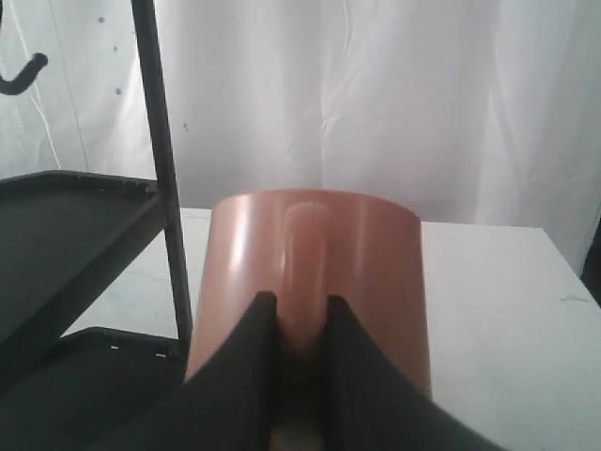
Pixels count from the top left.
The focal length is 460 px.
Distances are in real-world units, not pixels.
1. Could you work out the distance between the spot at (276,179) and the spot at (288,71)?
16.7 centimeters
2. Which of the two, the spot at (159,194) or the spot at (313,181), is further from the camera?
The spot at (313,181)
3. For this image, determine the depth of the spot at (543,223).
69.2 centimeters
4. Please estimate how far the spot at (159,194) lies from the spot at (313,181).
39.4 centimeters
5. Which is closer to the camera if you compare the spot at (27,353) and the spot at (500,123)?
The spot at (27,353)
